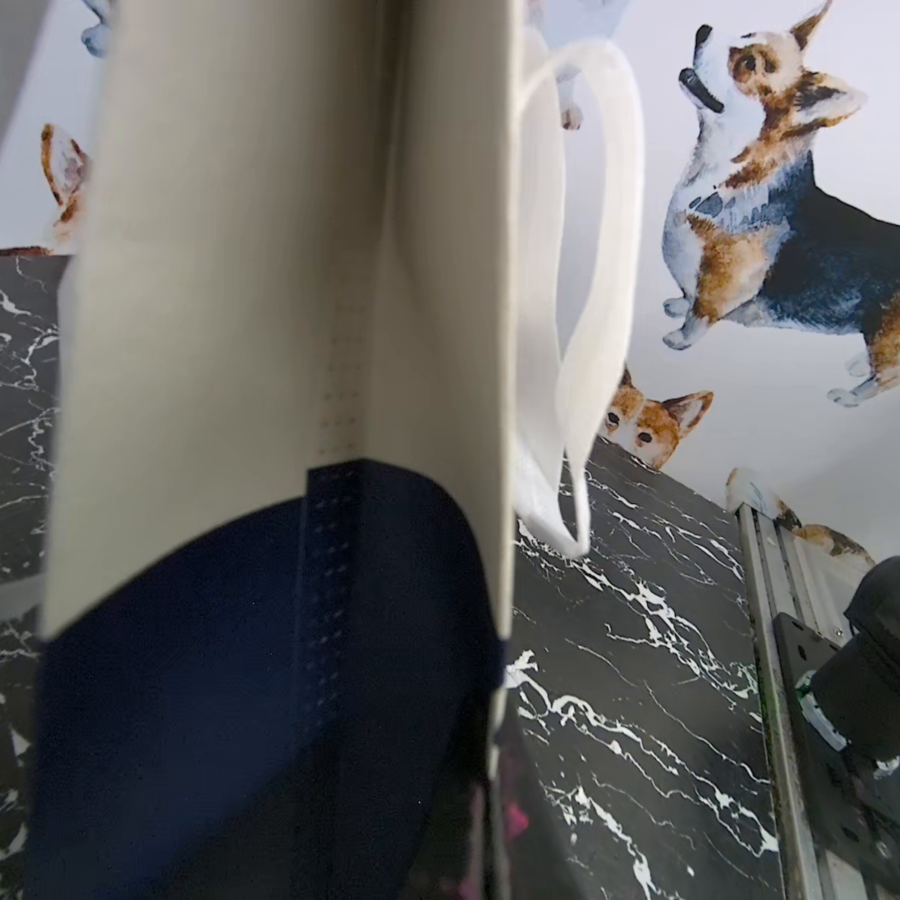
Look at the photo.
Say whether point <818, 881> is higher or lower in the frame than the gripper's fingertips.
Lower.
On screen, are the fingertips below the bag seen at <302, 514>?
Yes.
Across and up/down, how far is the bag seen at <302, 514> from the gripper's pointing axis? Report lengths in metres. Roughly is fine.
0.03 m to the left; 0.04 m up.
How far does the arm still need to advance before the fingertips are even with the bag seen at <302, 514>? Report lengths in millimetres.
Approximately 14 mm.
